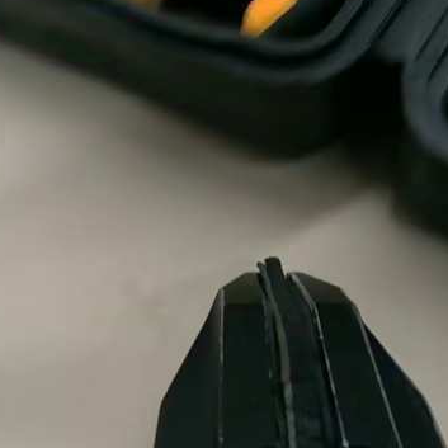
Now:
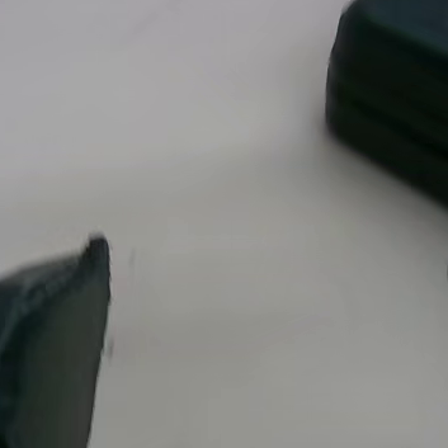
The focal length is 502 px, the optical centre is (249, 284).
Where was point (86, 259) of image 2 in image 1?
on the gripper
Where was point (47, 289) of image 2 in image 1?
on the gripper
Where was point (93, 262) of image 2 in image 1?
on the gripper
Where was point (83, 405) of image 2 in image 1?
on the gripper
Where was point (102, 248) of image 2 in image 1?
on the gripper
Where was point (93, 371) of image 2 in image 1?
on the gripper
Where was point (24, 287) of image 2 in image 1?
on the gripper
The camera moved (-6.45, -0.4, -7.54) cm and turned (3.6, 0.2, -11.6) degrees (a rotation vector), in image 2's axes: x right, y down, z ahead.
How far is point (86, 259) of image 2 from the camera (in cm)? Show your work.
Match in image 1: it moves with the camera, so can't triangulate
Estimated depth ≈ 8.5 cm
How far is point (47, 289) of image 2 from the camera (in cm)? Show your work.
Match in image 1: it moves with the camera, so can't triangulate
Estimated depth ≈ 6.8 cm
